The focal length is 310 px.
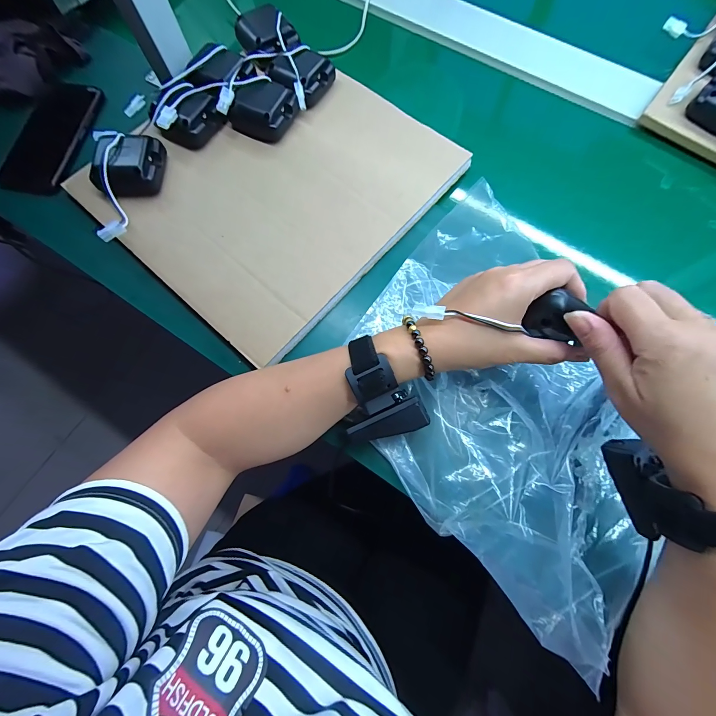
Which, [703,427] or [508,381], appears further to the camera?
[508,381]

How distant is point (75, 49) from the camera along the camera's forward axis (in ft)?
1.352

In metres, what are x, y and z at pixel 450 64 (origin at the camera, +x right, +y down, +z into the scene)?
(0.183, -0.581, 0.619)

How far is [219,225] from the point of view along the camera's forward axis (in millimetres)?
351

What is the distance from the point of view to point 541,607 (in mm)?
236

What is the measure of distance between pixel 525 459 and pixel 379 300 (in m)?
0.206

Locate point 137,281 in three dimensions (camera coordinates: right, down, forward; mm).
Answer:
(-243, -84, 343)

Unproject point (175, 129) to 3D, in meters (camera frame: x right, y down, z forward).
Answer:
(-0.211, -0.265, 0.361)

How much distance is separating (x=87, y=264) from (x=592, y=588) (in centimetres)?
54.8

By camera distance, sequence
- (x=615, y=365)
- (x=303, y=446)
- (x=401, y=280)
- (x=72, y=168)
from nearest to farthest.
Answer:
(x=615, y=365) → (x=303, y=446) → (x=401, y=280) → (x=72, y=168)

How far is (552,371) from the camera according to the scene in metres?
0.312

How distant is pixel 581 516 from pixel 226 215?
1.508ft

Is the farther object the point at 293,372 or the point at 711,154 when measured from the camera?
the point at 711,154

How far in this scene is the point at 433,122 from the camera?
0.683 metres

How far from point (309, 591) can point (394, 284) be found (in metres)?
0.368

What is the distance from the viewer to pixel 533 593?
24.0 centimetres

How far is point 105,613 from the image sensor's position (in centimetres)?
16.5

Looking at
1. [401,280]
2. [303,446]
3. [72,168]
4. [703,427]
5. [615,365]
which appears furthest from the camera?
[72,168]

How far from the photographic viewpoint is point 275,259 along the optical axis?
1.135 feet

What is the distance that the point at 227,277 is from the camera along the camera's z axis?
0.336 m

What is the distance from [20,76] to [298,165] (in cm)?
37.5

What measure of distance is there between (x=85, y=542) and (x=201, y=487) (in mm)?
76

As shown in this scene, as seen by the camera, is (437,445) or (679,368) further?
(437,445)
